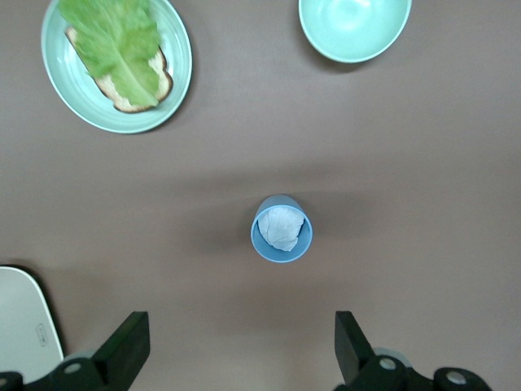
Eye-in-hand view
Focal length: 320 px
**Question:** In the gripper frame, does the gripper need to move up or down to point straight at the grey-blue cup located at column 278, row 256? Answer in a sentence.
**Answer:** To aim directly at the grey-blue cup located at column 278, row 256, the end effector must shift, in its own frame, down.

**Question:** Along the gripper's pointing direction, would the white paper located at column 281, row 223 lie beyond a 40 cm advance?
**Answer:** no

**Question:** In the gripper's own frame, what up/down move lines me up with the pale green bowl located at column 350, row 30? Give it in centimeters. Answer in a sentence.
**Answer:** For the arm to point straight at the pale green bowl located at column 350, row 30, its up/down shift in the gripper's frame is 26 cm up.

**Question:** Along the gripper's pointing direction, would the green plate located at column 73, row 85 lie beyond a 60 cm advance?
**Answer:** no

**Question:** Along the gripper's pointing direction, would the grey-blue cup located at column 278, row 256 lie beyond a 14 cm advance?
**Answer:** yes

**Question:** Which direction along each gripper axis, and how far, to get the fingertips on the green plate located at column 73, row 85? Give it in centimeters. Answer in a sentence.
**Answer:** The fingertips will meet the green plate located at column 73, row 85 after a gripper-frame move of 26 cm to the left, 20 cm up and 29 cm forward.

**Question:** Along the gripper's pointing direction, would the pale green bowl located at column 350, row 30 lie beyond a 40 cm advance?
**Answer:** no

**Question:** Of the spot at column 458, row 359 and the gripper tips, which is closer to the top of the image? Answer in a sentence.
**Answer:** The gripper tips are nearer the top of the image than the spot at column 458, row 359.

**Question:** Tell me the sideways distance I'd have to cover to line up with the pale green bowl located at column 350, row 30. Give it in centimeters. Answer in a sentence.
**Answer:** The sideways correction needed to align the end effector with the pale green bowl located at column 350, row 30 is 13 cm to the right.

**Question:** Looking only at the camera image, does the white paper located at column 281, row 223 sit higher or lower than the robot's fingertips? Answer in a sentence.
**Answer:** The white paper located at column 281, row 223 is higher in the camera image.

